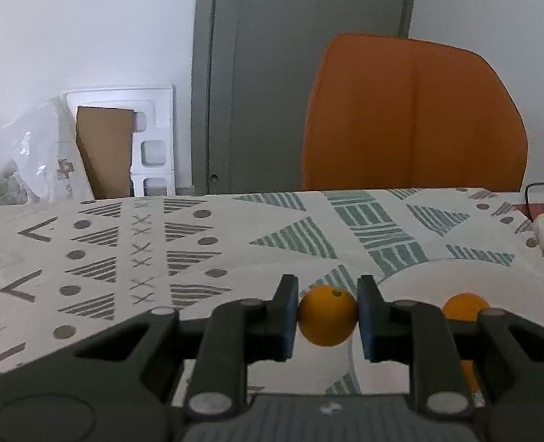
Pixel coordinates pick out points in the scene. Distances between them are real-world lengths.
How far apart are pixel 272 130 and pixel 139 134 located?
1.824 feet

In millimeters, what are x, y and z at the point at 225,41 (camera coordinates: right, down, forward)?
(-197, -683, 1450)

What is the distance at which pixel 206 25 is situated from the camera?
55.08 inches

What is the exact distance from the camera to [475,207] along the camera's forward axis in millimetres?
460

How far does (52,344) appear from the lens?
0.835 feet

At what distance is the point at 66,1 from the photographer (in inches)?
49.10

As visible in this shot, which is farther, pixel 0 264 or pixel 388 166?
pixel 388 166

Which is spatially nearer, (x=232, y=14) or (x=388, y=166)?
(x=388, y=166)

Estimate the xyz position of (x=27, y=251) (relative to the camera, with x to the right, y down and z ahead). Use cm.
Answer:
(-23.8, 3.4, 34.0)

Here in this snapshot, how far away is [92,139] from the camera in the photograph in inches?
58.98

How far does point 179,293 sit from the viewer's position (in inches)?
12.34

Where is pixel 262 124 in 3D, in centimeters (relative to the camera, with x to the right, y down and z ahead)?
(-4.3, -40.1, 165.9)

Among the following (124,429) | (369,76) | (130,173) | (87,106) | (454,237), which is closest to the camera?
(124,429)

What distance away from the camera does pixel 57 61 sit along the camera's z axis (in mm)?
1364

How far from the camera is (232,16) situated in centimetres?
139.9

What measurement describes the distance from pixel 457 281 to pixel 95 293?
0.290 m

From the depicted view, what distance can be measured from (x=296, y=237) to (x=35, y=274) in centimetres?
25.0

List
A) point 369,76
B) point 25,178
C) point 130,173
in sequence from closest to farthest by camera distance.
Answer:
1. point 369,76
2. point 25,178
3. point 130,173

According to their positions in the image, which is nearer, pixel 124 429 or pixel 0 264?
pixel 124 429

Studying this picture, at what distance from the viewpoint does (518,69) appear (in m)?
0.963

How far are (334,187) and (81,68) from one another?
4.174ft

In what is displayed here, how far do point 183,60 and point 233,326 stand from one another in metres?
1.560

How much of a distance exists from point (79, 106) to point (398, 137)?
4.224ft
